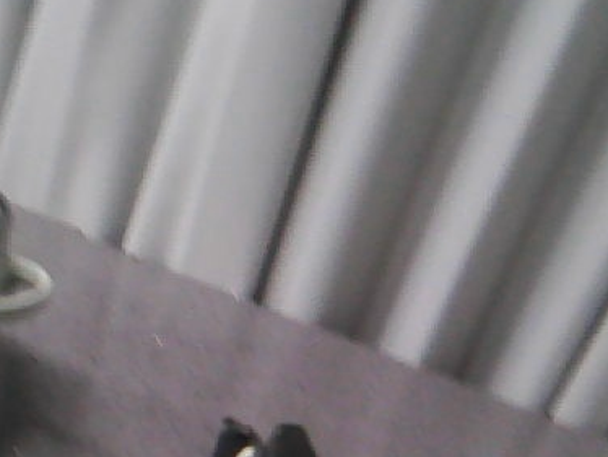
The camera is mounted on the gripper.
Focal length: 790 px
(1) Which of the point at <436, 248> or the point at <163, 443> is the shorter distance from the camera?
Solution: the point at <163, 443>
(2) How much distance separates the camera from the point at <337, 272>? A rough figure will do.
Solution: 760 millimeters
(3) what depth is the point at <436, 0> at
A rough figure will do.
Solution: 684 millimeters
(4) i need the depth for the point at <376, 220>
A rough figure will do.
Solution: 754 millimeters
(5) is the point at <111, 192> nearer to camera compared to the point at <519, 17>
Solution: no
